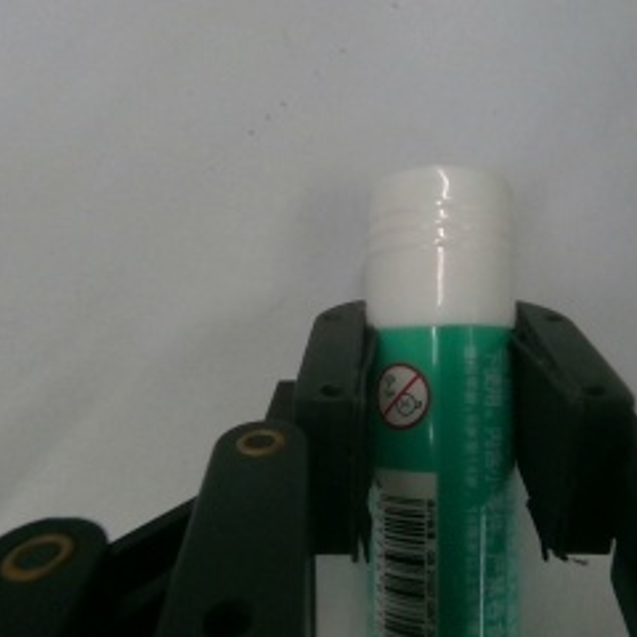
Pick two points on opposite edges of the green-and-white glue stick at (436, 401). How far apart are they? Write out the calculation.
Actual span ≈ 1.9 cm
Edge pixels: (376, 402), (509, 401)
Span in the image = √((509 - 376)² + (402 - 401)²) = 133 px
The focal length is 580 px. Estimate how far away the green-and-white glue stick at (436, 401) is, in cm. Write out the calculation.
Distance = focal length × actual span / span in the image = 580 × 1.9 / 133 = 8.3 cm
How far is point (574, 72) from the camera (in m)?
0.133
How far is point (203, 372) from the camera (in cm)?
11.6
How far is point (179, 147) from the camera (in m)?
0.126
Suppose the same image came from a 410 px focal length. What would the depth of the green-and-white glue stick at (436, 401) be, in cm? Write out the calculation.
Distance = focal length × actual span / span in the image = 410 × 1.9 / 133 = 5.9 cm
